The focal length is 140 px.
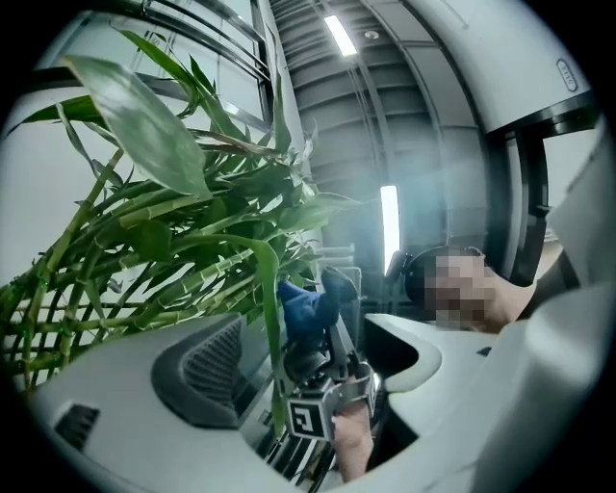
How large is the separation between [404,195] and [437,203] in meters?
0.563

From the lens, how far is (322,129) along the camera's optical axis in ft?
6.844

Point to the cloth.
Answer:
(299, 307)

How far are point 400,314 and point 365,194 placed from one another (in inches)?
99.56

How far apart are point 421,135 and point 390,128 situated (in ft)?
1.629

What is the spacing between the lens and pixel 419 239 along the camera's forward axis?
2.085 m

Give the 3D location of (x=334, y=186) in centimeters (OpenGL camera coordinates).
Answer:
(45.3, 103.1, -235.7)

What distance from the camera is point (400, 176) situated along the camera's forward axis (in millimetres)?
1917

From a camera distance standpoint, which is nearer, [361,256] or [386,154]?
[386,154]

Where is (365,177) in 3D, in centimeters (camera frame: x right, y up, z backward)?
(92.4, 111.3, -212.7)

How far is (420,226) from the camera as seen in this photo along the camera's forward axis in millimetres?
2025

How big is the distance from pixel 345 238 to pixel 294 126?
2.061m

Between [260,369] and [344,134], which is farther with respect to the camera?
[344,134]

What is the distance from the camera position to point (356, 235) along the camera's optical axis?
8.139 ft

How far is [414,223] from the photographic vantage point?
6.728 feet

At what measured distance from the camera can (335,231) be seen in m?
2.607

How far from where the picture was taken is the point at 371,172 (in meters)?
2.069
